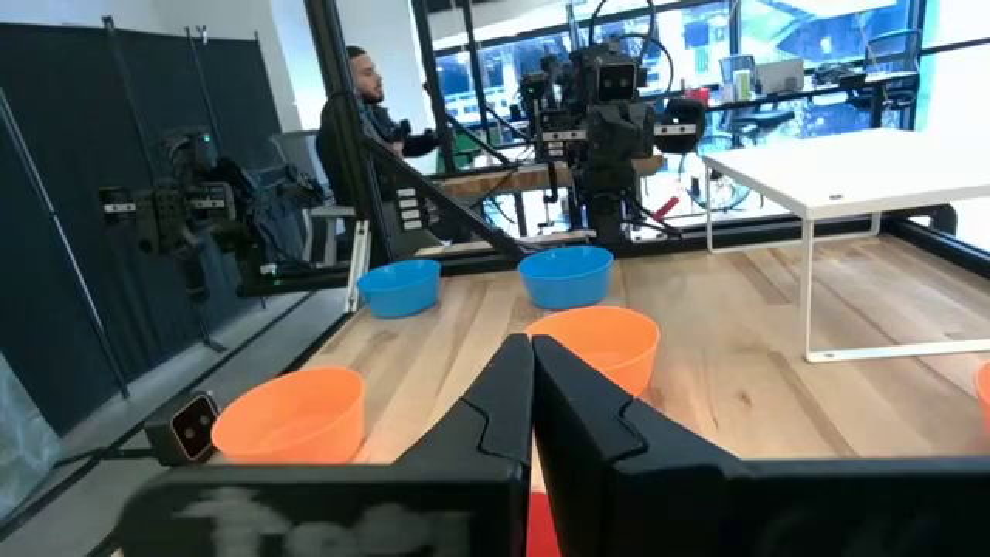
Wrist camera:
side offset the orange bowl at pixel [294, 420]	left: 18.9 centimetres
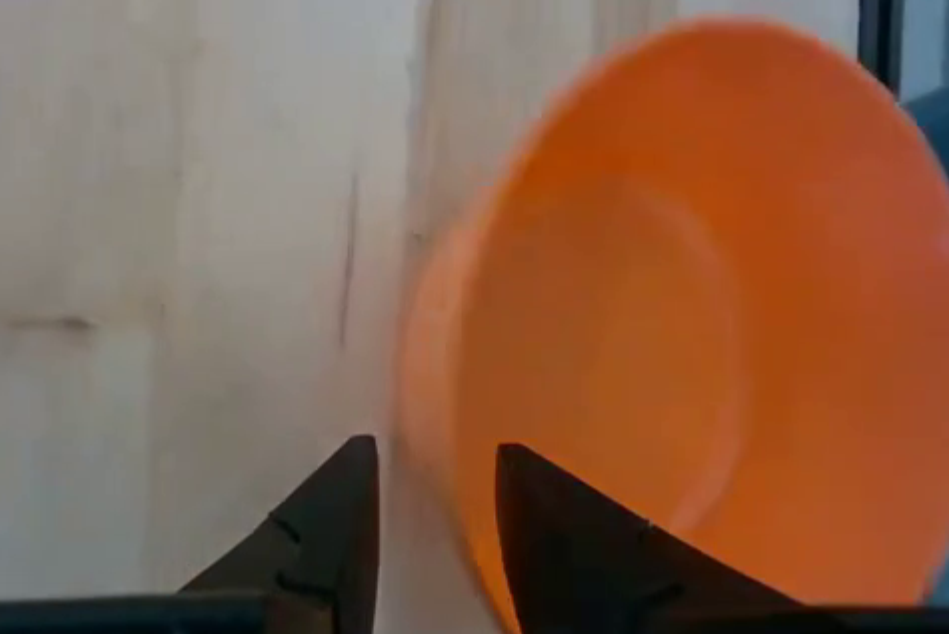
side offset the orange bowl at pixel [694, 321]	right: 6.4 centimetres
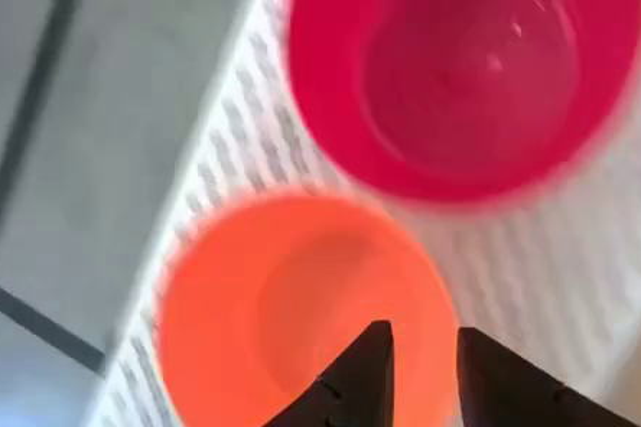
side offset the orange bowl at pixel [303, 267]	left: 4.7 centimetres
